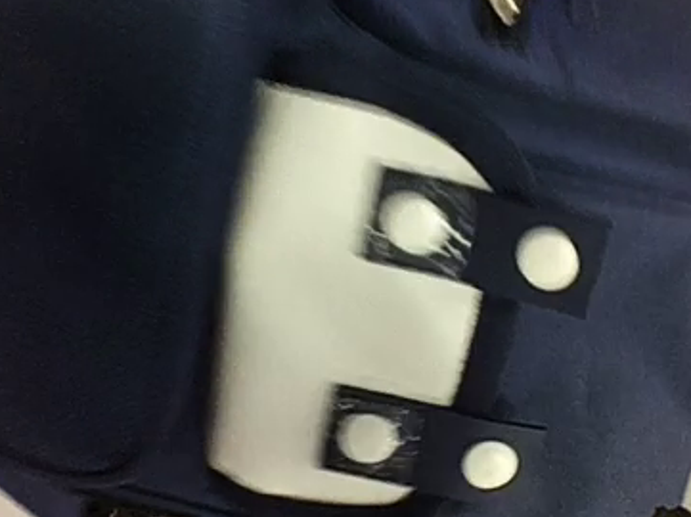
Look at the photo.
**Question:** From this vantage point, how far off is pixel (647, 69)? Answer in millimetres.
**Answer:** 160

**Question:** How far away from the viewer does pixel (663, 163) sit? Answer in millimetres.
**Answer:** 157

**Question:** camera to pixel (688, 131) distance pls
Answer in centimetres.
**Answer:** 16.0

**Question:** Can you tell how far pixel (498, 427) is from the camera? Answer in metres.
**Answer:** 0.169

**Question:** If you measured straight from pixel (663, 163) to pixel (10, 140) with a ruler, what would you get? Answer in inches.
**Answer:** 6.6

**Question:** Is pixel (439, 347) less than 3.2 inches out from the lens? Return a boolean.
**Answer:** false

